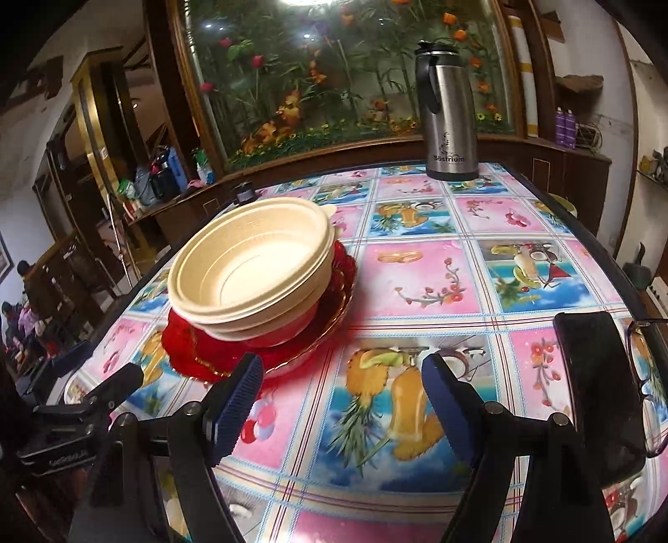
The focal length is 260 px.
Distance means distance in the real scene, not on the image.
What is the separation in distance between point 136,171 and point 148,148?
0.378 metres

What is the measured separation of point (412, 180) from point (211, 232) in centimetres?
44.3

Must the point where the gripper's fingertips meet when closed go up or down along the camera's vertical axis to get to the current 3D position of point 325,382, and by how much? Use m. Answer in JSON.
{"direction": "down", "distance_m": 0.038}

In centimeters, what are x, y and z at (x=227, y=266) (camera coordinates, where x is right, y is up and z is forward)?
(-11.6, 2.1, 24.3)

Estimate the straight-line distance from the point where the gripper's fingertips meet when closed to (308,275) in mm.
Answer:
62

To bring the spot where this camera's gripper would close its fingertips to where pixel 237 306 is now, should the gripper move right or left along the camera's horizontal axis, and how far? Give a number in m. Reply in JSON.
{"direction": "left", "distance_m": 0.066}

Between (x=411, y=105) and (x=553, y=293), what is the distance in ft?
4.267

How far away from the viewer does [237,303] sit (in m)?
0.152

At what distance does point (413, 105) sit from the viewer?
1059 mm

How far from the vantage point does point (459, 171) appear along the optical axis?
45.9 centimetres

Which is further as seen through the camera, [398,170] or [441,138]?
[398,170]

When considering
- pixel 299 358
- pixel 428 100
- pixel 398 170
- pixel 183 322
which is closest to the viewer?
pixel 299 358

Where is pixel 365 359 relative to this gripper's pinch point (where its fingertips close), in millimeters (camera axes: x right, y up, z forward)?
(19, -22, 74)

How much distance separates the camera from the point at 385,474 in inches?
5.03

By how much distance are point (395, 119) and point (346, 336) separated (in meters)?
1.318

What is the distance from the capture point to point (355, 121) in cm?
117.2

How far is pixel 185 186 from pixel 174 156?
0.244m

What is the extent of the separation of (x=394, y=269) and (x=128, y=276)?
2.240m

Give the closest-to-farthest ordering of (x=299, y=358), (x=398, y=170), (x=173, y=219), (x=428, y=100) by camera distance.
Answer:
(x=299, y=358) < (x=428, y=100) < (x=398, y=170) < (x=173, y=219)

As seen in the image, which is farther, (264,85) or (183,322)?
(264,85)

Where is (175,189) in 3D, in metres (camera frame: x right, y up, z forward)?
(-1.181, 0.700, 1.464)

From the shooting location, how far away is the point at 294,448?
15.3cm

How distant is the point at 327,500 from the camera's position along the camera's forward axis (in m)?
0.119

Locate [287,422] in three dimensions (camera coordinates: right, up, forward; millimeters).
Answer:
(-40, -101, 170)

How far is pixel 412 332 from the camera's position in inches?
8.40

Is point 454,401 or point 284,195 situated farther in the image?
point 284,195

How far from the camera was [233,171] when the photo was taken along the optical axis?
1.405m
